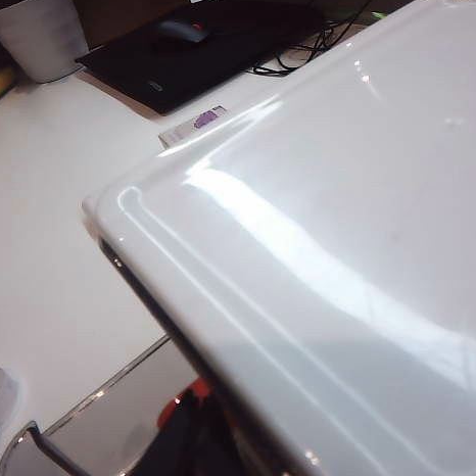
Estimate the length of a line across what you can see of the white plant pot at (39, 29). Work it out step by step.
Actual size: about 13.3 cm
Opposite edges: (8, 50), (79, 23)
Apparent size = sqrt((79 - 8)^2 + (50 - 23)^2) = 76 px
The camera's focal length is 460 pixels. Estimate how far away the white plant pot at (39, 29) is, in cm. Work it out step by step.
Distance from the camera = focal length * actual size / apparent size = 460 * 13.3 / 76 = 80.5 cm
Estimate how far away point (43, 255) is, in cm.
42.6
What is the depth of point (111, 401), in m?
0.278
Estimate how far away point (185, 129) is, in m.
0.473
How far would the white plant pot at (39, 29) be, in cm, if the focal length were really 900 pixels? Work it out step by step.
Distance from the camera = focal length * actual size / apparent size = 900 * 13.3 / 76 = 157.5 cm
